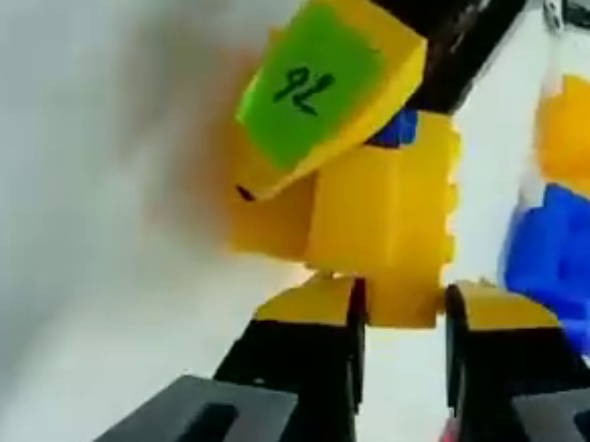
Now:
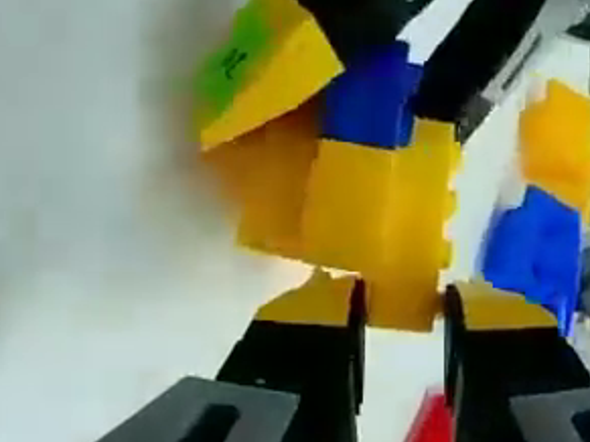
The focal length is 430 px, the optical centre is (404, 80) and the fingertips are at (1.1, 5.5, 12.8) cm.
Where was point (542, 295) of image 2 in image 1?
[567, 293]
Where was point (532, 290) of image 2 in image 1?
[553, 290]
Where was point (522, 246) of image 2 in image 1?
[546, 245]
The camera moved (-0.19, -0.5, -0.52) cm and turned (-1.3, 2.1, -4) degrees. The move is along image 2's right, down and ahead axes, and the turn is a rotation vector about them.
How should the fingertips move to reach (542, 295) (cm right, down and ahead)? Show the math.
Match in image 1: (567, 293)
Lens distortion: too large to triangulate
Estimated depth: about 33.1 cm
Right of the camera: about 12.2 cm
Down from the camera: about 18.9 cm
From the fingertips = (right, down, depth) - fingertips = (12.2, 18.9, 33.1) - (1.1, 5.5, 12.8) = (11.1, 13.4, 20.3) cm
Between the fingers? no
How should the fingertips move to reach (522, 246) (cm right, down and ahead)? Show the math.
Match in image 1: (546, 245)
Lens distortion: too large to triangulate
Estimated depth: about 35.6 cm
Right of the camera: about 10.6 cm
Down from the camera: about 14.9 cm
From the fingertips = (right, down, depth) - fingertips = (10.6, 14.9, 35.6) - (1.1, 5.5, 12.8) = (9.5, 9.4, 22.8) cm
Between the fingers? no
